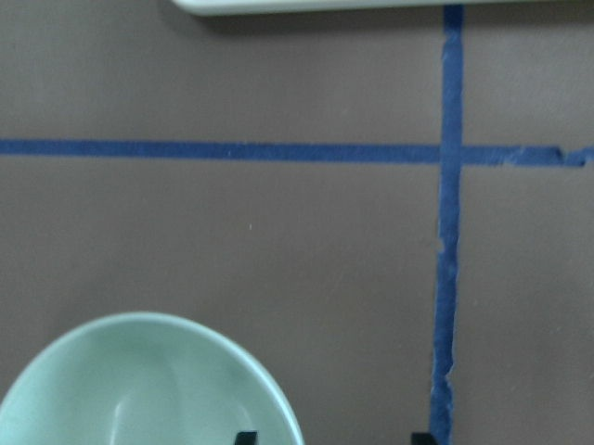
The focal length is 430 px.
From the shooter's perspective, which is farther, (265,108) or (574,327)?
(265,108)

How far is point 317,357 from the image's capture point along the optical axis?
0.669ft

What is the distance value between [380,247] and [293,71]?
0.105m

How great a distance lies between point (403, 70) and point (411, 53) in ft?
0.034

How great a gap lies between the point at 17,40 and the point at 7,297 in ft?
0.529

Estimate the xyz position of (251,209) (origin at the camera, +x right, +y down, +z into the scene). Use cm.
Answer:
(-2.4, -0.6, 22.2)

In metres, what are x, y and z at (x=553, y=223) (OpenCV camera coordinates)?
(0.115, 0.001, 0.193)

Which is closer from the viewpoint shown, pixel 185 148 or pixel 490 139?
pixel 490 139

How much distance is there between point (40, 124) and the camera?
0.257 meters

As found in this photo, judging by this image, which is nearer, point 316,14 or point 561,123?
point 561,123

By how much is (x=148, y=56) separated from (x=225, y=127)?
0.068 m

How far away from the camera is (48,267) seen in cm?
24.1

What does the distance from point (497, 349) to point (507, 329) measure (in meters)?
0.010

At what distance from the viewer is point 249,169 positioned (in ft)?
0.742

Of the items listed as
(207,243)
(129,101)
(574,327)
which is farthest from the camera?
(129,101)

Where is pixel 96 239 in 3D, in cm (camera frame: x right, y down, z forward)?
(-11.1, 1.0, 23.7)

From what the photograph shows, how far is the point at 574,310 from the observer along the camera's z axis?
0.186 metres

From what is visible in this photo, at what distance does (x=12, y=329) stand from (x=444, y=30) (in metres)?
0.283

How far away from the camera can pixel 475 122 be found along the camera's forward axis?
207 millimetres

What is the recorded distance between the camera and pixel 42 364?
177 millimetres

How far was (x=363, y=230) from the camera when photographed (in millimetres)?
209

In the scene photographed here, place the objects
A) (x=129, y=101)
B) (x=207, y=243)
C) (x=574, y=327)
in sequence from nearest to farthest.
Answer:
1. (x=574, y=327)
2. (x=207, y=243)
3. (x=129, y=101)

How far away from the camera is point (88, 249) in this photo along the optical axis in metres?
0.237
